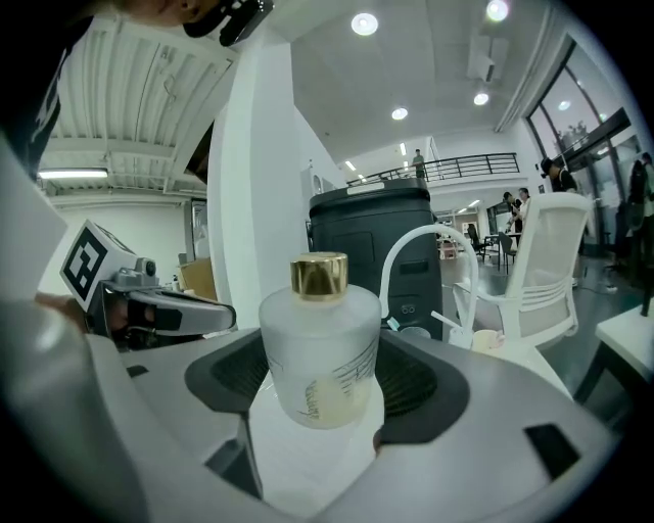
(1) Compare the depth of the spot at pixel 347,143 and the spot at pixel 271,276. Which is farther?
Solution: The spot at pixel 347,143
(2) How far into the scene is the spot at pixel 376,315, counting from the camera?
Solution: 2.8 inches
(3) Tell me how far it is between the spot at pixel 347,143 and the spot at pixel 248,252.
Solution: 261.5 inches
(4) Next: depth of the spot at pixel 455,191 minus depth of the spot at pixel 334,266.
Solution: 163.9 inches
(5) Relative to the camera, is the spot at pixel 248,252 farther off than the spot at pixel 217,197?
Solution: Nope
(6) How far from the spot at pixel 376,315 is the spot at pixel 271,276?
Solution: 16.0 inches
